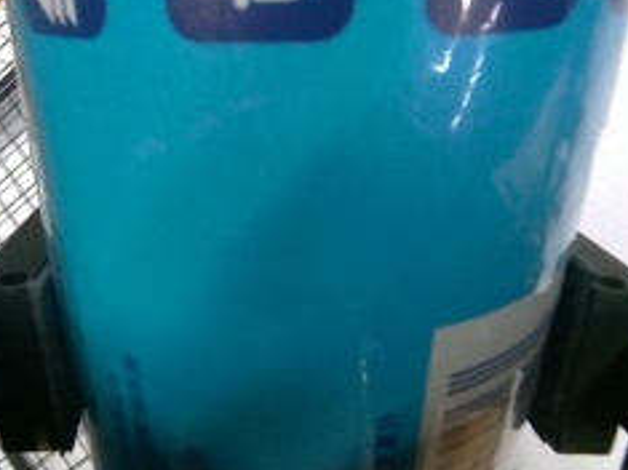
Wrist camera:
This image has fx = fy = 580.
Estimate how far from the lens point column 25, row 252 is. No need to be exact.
around 3 inches
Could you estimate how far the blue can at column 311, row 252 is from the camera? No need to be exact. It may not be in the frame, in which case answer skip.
around 2 inches
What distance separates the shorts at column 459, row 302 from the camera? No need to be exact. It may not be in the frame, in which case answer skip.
skip
